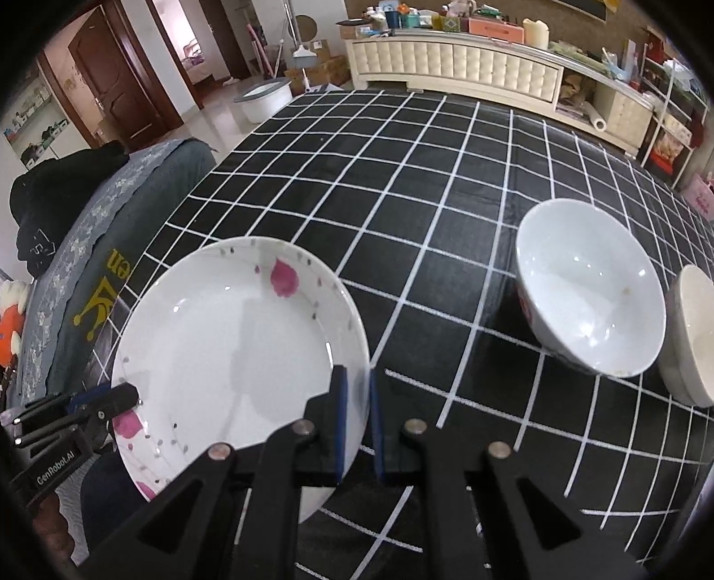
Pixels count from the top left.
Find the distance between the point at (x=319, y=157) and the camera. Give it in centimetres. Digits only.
26.5

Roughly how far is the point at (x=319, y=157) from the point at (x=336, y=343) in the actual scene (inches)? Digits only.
8.3

